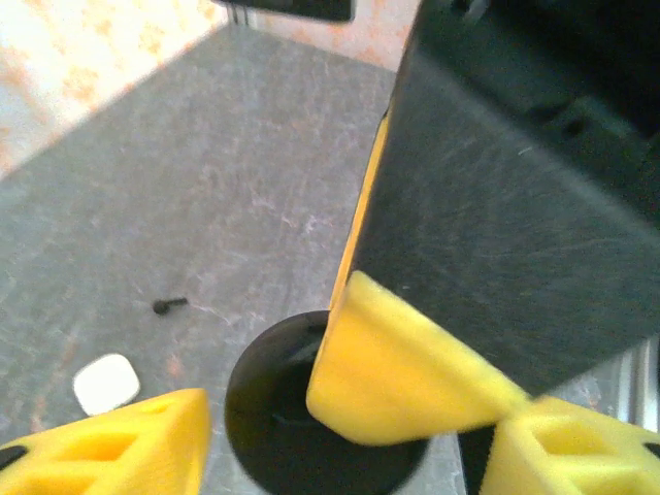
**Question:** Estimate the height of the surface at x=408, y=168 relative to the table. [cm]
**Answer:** 32.1 cm

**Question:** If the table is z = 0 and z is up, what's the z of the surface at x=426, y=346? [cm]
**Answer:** 30.2 cm

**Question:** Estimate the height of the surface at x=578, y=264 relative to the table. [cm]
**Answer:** 31.6 cm

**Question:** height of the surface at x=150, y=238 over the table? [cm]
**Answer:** 0.0 cm

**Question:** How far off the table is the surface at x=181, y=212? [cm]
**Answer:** 0.0 cm

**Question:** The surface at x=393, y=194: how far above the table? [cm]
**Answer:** 31.8 cm

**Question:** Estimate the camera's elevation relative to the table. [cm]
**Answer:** 36.0 cm

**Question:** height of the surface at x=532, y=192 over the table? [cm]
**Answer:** 32.3 cm

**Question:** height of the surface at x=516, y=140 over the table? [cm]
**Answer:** 32.8 cm

